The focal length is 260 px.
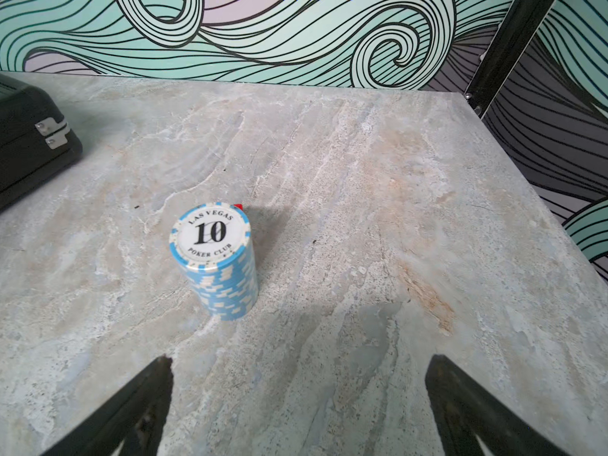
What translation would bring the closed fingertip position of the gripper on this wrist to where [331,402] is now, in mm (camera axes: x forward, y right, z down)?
(62, 19, 49)

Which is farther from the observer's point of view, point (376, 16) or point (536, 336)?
point (376, 16)

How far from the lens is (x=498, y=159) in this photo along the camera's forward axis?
0.330 meters

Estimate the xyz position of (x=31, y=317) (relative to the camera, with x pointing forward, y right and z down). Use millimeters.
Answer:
(166, -184, 56)

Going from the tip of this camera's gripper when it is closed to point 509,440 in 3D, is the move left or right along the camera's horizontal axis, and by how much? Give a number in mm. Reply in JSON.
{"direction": "right", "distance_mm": 50}

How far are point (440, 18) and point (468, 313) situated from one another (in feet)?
1.263

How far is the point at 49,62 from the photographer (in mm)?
397

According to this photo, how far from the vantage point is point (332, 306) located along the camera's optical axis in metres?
0.193

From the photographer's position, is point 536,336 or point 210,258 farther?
point 536,336

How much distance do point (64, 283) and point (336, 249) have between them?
0.209 meters

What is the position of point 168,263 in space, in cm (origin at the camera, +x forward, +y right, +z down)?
(20.0, -10.8, 2.6)

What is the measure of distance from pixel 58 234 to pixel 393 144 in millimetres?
354

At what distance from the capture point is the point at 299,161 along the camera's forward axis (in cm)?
29.0

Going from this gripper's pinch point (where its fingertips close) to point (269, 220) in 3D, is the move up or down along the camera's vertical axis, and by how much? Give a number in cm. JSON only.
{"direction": "up", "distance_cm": 5.7}

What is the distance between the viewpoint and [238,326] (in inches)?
7.01

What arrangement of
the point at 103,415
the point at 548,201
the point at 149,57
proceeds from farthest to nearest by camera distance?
the point at 149,57
the point at 548,201
the point at 103,415

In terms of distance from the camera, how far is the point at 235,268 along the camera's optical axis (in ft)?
0.462

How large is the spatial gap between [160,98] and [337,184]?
0.895ft

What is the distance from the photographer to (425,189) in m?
0.282

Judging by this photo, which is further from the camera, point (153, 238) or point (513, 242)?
point (513, 242)

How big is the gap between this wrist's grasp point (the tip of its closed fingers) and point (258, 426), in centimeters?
8.0

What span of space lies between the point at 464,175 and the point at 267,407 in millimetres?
301

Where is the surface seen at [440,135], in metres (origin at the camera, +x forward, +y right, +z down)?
(0.353, 0.183, -0.116)

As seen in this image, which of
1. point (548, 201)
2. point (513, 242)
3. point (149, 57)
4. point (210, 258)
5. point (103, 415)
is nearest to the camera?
point (103, 415)

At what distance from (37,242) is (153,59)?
0.333 m

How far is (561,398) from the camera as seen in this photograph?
0.567 ft

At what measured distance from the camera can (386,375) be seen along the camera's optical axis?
0.170 m
